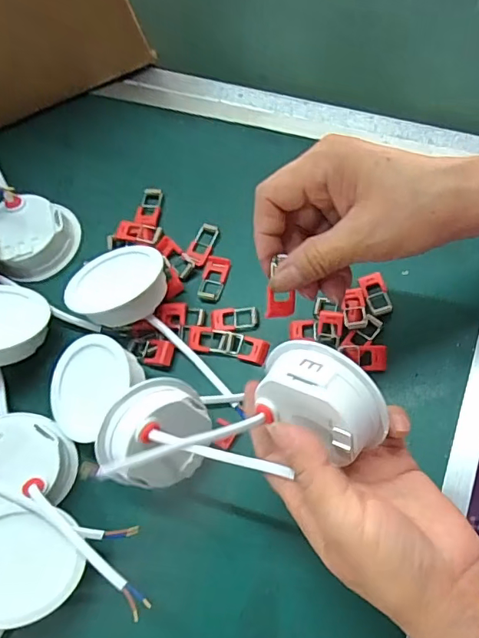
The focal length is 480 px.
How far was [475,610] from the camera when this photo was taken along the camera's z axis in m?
0.18

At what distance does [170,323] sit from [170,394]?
3.35 inches

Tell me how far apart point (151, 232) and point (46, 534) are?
0.24 metres

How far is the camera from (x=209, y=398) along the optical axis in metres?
0.35

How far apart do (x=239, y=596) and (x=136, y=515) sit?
91 mm

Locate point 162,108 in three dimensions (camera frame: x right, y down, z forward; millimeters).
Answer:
(-58, -181, 494)

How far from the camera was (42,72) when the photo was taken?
1.598 feet

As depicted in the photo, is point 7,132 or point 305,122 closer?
point 305,122

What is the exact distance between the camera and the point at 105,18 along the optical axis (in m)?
0.47

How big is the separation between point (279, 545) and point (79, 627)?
137 millimetres

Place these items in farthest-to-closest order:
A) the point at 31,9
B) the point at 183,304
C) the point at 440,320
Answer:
the point at 31,9
the point at 183,304
the point at 440,320

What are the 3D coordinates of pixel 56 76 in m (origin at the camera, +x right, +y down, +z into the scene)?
(-0.142, -0.197, 0.494)

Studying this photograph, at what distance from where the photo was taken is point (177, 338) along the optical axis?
1.251 ft

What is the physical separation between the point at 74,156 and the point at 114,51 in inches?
3.84

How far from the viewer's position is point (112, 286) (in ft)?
1.24

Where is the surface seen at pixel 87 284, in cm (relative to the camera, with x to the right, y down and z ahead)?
(-10.0, -1.8, 38.5)

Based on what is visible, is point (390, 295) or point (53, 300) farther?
point (53, 300)

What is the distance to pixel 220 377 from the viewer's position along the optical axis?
365 mm

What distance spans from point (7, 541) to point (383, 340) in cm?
27.7

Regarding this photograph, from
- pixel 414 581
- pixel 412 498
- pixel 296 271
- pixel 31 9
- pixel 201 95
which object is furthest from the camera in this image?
pixel 201 95

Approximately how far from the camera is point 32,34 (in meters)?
0.46

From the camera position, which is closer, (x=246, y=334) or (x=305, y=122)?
(x=246, y=334)

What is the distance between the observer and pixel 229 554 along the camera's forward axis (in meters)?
0.31
